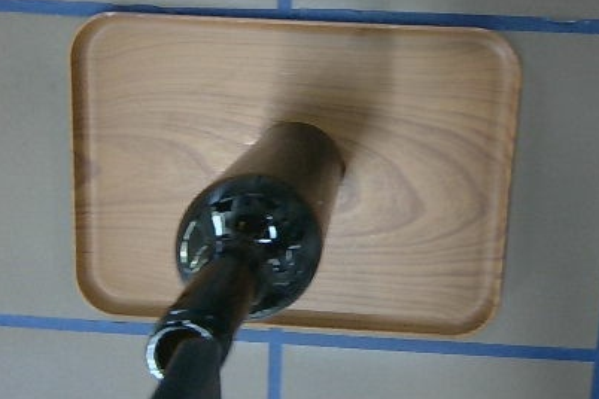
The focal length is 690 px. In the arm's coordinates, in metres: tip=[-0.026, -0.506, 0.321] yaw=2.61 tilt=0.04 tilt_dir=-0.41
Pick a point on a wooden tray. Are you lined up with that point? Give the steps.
Wooden tray: at (178, 93)
Where the gripper would land: (414, 132)
Error right in the picture: about -0.167 m
Error up in the picture: about 0.032 m
Picture right, in the arm's axes = (cos(yaw), sin(yaw)) = (cos(2.61), sin(2.61)) = (-0.862, 0.507)
Picture up, in the arm's axes = (-sin(yaw), cos(yaw)) = (-0.507, -0.862)
Move = error right * picture right + error up * picture up = -0.167 * (-0.862, 0.507) + 0.032 * (-0.507, -0.862) = (0.128, -0.112) m
Goal = tip + move = (-0.026, -0.506) + (0.128, -0.112) = (0.102, -0.618) m
Distance to move = sqrt(0.128^2 + (-0.112)^2) = 0.170 m
Lined up (within 0.02 m)? 0.170 >= 0.02, so no
